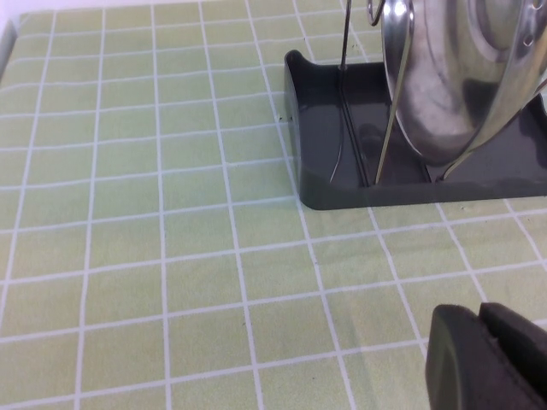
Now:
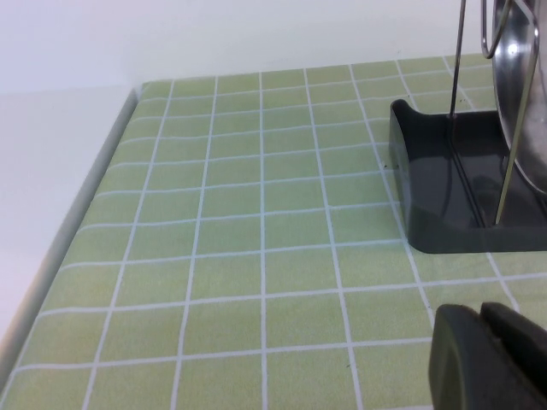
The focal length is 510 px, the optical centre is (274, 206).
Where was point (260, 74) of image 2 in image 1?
[152, 7]
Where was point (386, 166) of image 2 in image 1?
[281, 119]
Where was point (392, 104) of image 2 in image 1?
[286, 56]
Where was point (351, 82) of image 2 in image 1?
[248, 20]
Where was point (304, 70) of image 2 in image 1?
[199, 4]
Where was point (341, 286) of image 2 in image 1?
[238, 247]
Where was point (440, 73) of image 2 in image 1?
[335, 13]
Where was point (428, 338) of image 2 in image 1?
[314, 293]
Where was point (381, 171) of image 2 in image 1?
[276, 124]
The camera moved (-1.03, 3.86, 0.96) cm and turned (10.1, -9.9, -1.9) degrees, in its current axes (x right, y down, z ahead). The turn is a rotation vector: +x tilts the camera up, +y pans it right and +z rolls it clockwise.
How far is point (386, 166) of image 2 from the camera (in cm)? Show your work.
Match in image 1: (281, 119)
Lens distortion: small
Corrected for the turn = (281, 119) rotated by (-10.1, 9.9, 1.9) degrees = (371, 211)
Disparity in y = 211 − 166 = 45 px
Pixels from centre = 211 − 206 = 5 px
Depth = (focal length × move down − pixels from centre × move ahead) / disparity = (510 × 3.86 − 5 × 0.96) / 45 = (1968.6 − 4.8) / 45 = 1963.8 / 45 = 43.6 cm
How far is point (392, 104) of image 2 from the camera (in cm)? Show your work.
Match in image 1: (286, 56)
Lens distortion: small
Corrected for the turn = (286, 56) rotated by (-10.1, 9.9, 1.9) degrees = (377, 150)
Disparity in y = 150 − 104 = 46 px
Pixels from centre = 150 − 206 = -56 px
Depth = (focal length × move down − pixels from centre × move ahead) / disparity = (510 × 3.86 − (-56) × 0.96) / 46 = (1968.6 − (-53.76)) / 46 = 2022.36 / 46 = 44.0 cm
